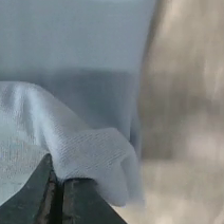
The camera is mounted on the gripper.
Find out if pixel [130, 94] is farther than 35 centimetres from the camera No.
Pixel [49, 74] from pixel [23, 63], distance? ~1.6 centimetres.
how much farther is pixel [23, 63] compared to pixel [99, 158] ~8.2 centimetres.
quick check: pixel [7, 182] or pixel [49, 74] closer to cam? Pixel [7, 182].
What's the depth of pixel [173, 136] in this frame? ~22.8 centimetres.
